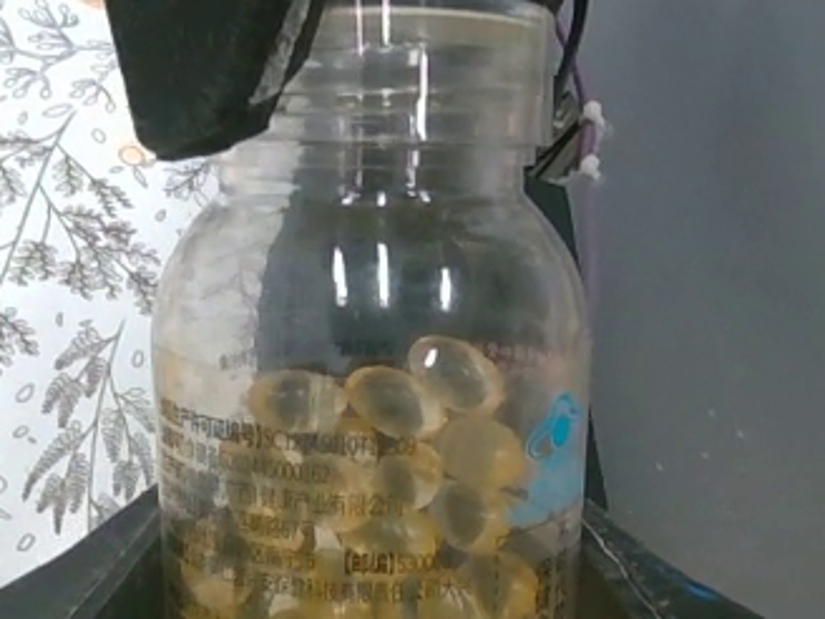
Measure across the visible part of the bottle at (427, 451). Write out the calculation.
True size ≈ 4.5 cm
Opposite edges: (162, 451), (584, 451)
Size in pixels = 584 - 162 = 422 px
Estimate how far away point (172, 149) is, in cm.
9.7
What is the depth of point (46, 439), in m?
0.289
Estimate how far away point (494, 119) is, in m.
0.091
